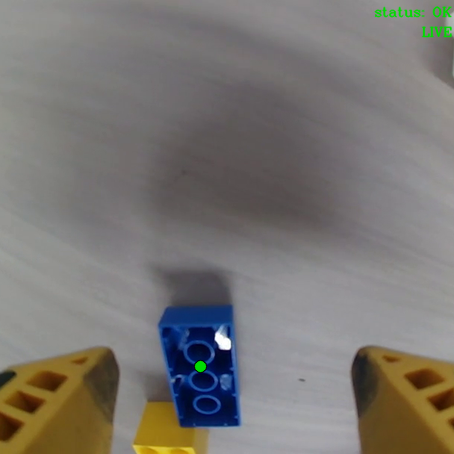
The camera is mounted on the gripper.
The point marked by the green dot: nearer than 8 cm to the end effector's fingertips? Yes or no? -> yes
